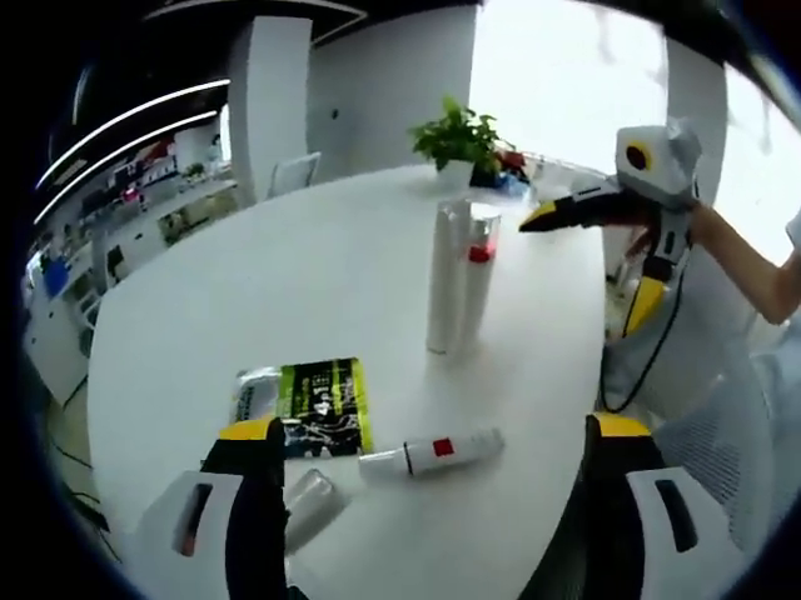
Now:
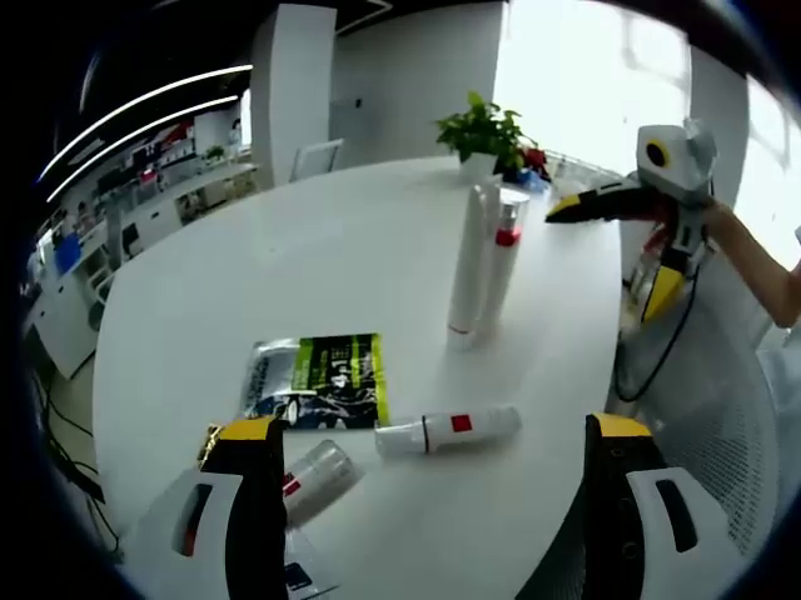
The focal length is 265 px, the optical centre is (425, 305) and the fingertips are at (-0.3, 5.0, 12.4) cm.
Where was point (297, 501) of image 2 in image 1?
[290, 529]
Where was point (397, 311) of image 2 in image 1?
[376, 333]
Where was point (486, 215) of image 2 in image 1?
[456, 234]
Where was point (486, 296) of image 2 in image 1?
[462, 316]
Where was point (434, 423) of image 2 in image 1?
[416, 448]
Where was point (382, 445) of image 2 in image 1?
[366, 472]
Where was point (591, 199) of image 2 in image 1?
[567, 206]
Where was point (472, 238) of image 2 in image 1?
[443, 258]
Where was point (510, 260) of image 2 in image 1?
[485, 277]
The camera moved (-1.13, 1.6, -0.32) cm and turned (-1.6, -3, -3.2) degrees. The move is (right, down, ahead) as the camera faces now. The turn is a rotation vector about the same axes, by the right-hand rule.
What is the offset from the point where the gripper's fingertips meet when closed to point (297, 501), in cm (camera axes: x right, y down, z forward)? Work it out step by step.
Match in image 1: (290, 529)
Lens distortion: too large to triangulate
Estimated depth ≈ 13.6 cm
Right of the camera ≈ -9.4 cm
Down from the camera ≈ 14.3 cm
Offset = (right, down, depth) - fingertips = (-9.4, 14.3, 13.6) - (-0.3, 5.0, 12.4) = (-9.1, 9.3, 1.2) cm
Between the fingers? no
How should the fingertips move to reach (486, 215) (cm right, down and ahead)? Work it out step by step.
Match in image 1: (456, 234)
Lens distortion: too large to triangulate
Estimated depth ≈ 19.6 cm
Right of the camera ≈ 4.7 cm
Down from the camera ≈ -7.1 cm
Offset = (right, down, depth) - fingertips = (4.7, -7.1, 19.6) - (-0.3, 5.0, 12.4) = (5.0, -12.1, 7.2) cm
Between the fingers? no
